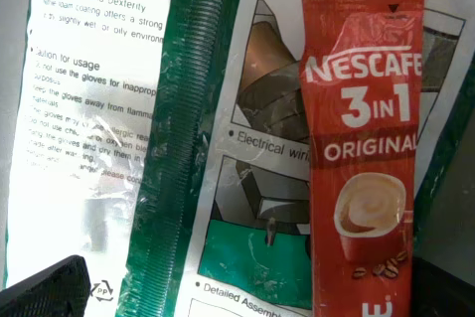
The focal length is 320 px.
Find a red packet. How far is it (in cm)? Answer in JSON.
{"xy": [362, 70], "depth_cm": 7.3}
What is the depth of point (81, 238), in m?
0.112
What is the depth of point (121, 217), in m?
0.108
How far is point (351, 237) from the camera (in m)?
0.076
